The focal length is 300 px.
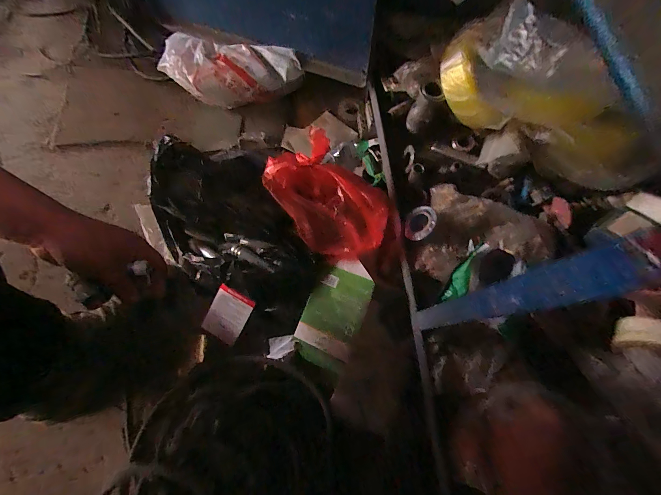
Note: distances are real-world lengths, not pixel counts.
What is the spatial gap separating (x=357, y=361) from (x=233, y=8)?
667mm

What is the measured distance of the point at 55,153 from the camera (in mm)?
641

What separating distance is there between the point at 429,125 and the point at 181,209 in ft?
1.505

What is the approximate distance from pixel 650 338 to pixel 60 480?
2.958ft

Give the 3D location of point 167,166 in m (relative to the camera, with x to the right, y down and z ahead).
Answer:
(-0.261, -0.130, 0.484)

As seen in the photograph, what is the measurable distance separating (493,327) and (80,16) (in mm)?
1098

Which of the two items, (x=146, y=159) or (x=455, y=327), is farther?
(x=146, y=159)

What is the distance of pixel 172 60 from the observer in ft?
1.920

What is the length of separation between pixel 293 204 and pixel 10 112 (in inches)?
28.50

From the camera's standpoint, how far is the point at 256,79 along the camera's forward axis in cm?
59.2

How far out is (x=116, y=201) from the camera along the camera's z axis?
0.662m

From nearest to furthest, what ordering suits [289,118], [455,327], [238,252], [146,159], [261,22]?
[455,327]
[238,252]
[261,22]
[146,159]
[289,118]

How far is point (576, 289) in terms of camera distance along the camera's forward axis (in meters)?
0.501

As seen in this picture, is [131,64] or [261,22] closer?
[261,22]

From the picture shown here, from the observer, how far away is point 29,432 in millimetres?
512

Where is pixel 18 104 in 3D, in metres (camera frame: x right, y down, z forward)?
(-0.714, -0.328, 0.691)

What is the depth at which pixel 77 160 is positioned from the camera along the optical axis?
2.110ft

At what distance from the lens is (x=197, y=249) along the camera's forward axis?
0.538 m

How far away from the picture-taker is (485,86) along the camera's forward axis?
0.459 metres

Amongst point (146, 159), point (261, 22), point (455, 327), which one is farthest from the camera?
point (146, 159)

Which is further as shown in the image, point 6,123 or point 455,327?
point 6,123

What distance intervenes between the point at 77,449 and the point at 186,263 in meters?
0.350

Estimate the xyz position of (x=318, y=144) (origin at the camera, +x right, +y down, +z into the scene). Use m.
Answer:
(-0.020, -0.167, 0.487)
